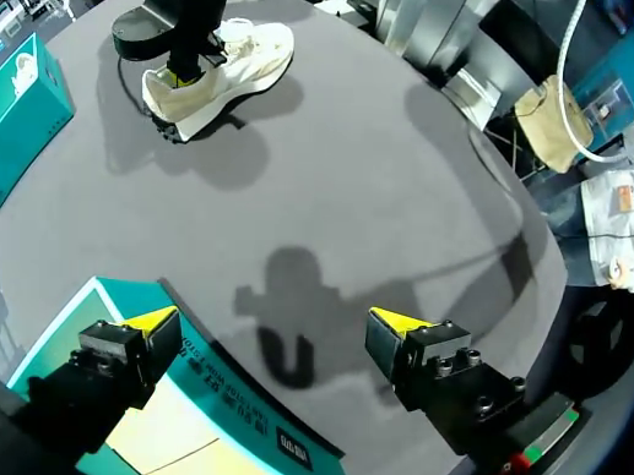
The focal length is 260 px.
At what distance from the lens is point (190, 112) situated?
0.297 metres

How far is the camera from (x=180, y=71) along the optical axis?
9.45 inches

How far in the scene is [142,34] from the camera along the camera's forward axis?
0.434 feet

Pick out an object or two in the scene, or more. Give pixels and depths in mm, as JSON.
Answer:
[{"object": "shoebox", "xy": [232, 399], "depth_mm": 215}]

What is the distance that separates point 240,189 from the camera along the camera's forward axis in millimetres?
334

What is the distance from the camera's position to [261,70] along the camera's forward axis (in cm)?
33.3

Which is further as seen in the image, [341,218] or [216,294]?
[341,218]

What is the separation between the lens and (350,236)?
0.346 metres

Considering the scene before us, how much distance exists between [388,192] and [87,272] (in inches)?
18.39

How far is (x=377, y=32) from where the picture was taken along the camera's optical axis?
2.327 ft

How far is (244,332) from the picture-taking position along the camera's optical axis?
30.0cm

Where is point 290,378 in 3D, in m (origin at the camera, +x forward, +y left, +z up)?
(0.298, 0.030, -0.183)

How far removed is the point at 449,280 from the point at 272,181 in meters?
0.301

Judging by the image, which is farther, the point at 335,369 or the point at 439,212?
the point at 439,212

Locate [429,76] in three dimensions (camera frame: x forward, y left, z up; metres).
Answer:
(0.753, -0.435, 0.573)

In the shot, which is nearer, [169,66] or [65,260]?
[169,66]

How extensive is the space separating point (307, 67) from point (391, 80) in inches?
6.50

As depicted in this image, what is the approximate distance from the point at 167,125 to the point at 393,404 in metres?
0.518
